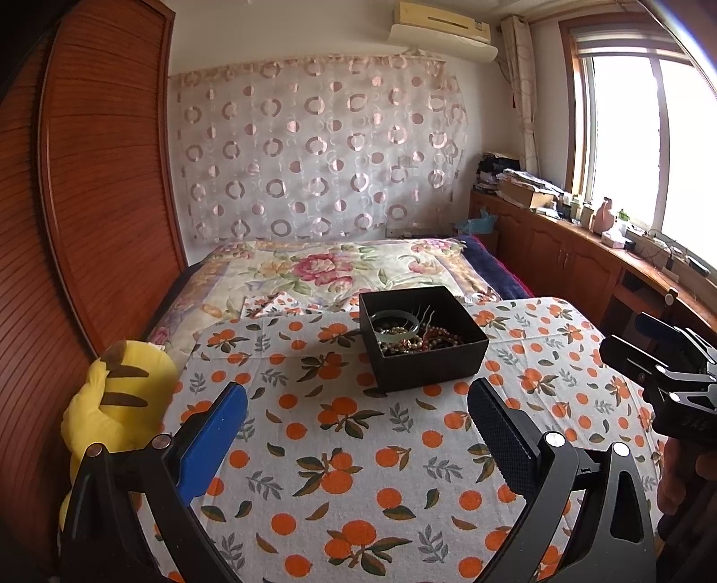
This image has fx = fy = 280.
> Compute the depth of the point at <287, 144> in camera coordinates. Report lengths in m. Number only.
1.742
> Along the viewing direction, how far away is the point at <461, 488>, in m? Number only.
0.197
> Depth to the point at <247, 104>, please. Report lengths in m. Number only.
1.512
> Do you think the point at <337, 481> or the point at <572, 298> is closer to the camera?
point at <337, 481>
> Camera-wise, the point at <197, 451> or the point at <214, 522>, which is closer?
point at <197, 451>
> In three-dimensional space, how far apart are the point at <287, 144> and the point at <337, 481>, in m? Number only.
2.099
